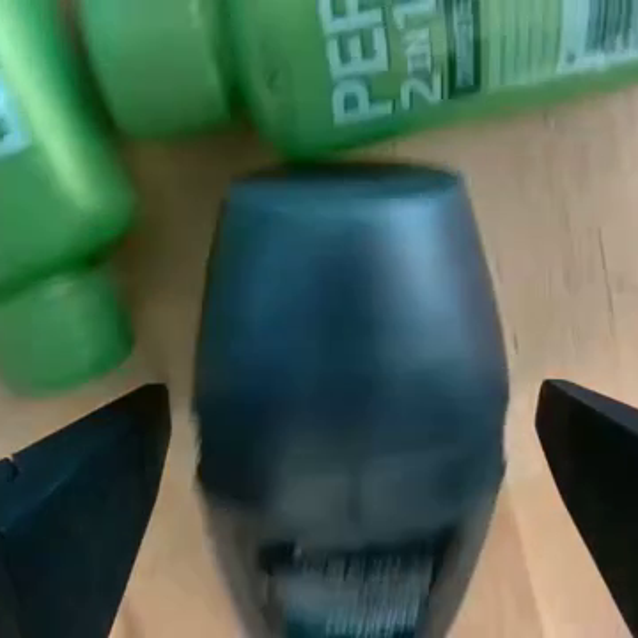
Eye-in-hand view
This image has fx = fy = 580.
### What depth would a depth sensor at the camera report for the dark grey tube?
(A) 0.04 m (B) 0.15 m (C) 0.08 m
C

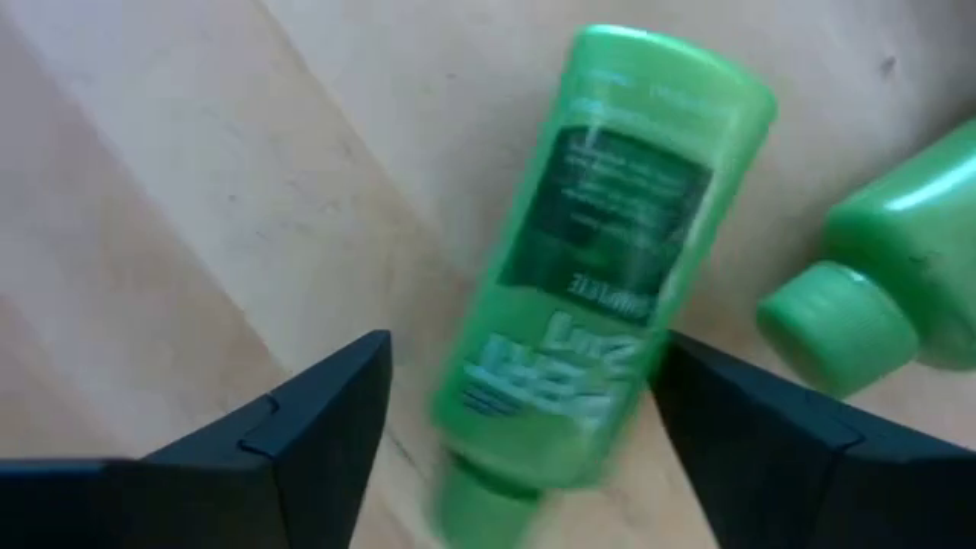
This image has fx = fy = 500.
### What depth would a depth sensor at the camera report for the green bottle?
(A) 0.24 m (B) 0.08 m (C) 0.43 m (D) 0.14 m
B

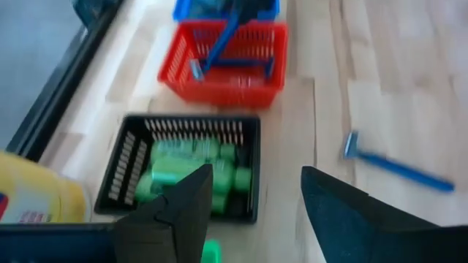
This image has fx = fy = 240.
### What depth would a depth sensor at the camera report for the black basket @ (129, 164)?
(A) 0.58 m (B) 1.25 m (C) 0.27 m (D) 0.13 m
C

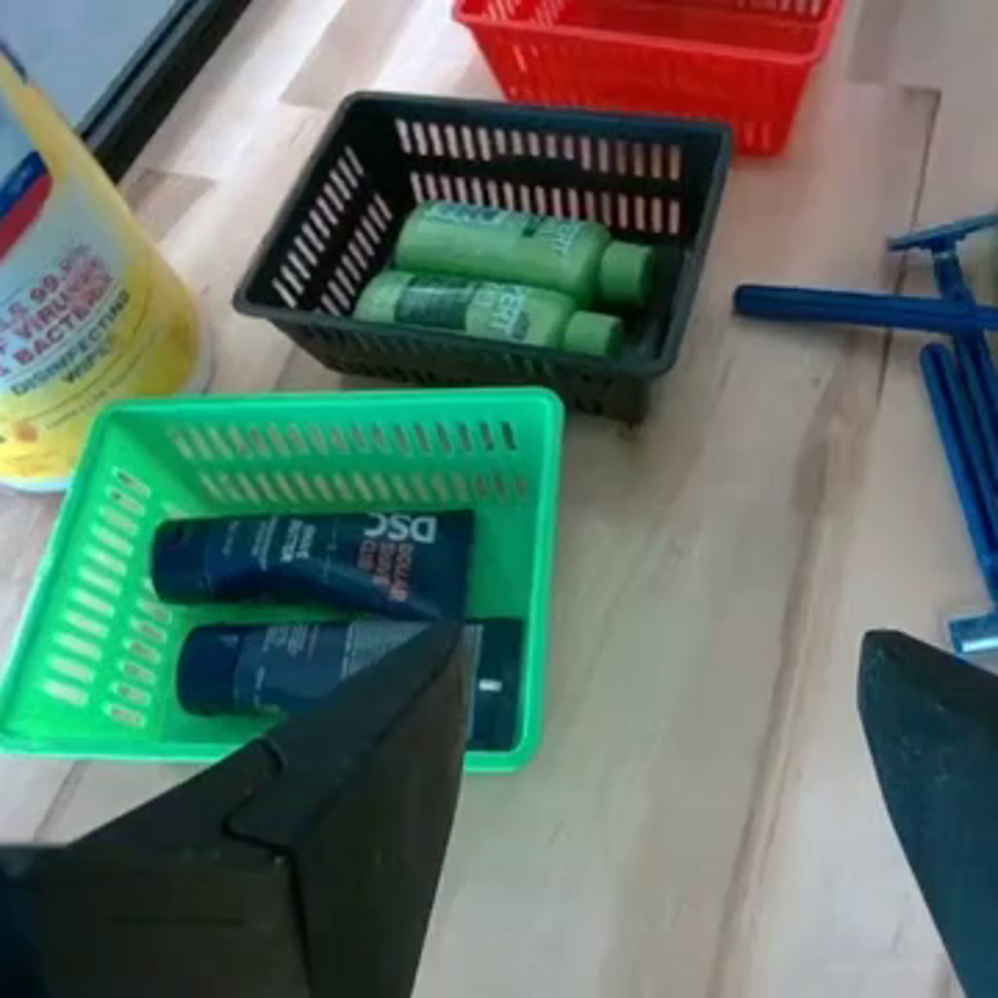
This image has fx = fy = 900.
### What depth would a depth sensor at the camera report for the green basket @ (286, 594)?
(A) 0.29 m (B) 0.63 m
A

